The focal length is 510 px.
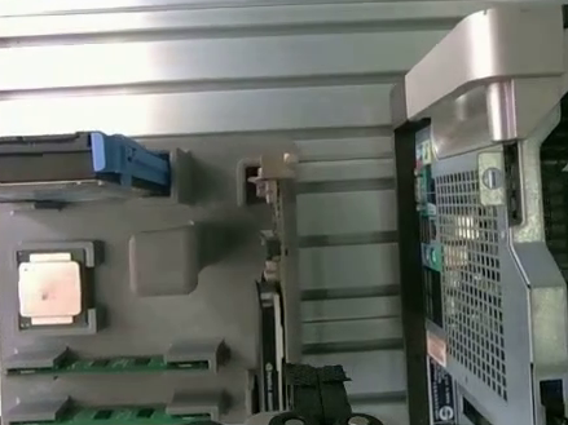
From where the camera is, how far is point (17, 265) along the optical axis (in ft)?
1.21

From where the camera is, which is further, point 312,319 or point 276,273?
point 312,319

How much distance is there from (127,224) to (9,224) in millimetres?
86

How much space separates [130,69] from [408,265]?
0.25 meters

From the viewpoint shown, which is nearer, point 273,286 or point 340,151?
point 273,286

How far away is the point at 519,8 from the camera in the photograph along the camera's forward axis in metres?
0.21

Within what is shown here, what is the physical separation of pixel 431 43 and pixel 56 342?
35.3 cm

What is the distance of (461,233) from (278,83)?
176mm

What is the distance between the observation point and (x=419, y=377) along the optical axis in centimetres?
36.5

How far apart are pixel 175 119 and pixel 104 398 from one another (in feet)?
0.68

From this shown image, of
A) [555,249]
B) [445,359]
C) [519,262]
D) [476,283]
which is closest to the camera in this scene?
[519,262]

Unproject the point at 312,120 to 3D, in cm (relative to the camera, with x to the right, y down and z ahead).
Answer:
(2.1, -6.9, 37.8)

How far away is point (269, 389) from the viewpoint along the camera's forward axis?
0.30m

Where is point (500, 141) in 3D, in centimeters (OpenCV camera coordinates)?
(9.7, -3.2, 22.5)

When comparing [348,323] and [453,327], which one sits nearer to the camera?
[453,327]

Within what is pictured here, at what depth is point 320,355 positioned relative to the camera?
381 millimetres

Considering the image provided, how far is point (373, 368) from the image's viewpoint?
381 mm

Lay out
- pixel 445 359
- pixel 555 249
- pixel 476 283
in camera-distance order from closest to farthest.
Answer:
1. pixel 476 283
2. pixel 445 359
3. pixel 555 249

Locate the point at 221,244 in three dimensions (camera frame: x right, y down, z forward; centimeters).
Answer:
(-4.5, 2.3, 37.0)

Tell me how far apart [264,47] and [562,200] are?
24.4cm

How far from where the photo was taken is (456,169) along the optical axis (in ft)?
0.94

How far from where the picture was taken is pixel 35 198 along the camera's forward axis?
30.8cm

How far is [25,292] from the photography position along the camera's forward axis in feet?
1.17
